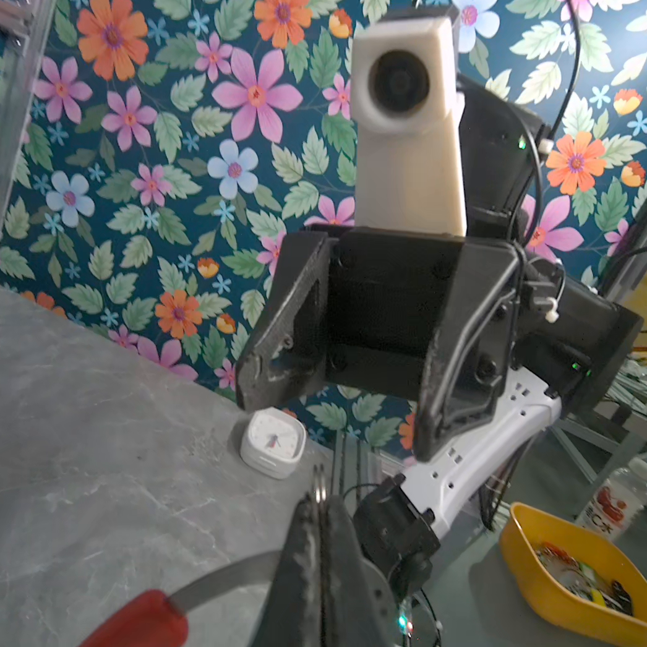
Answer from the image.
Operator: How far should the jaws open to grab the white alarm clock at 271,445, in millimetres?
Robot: 92 millimetres.
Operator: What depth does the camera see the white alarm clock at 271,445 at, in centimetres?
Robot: 61.9 centimetres.
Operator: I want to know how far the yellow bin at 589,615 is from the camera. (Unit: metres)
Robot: 0.573 metres.
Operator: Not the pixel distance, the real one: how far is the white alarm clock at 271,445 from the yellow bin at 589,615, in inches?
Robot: 19.4 inches.
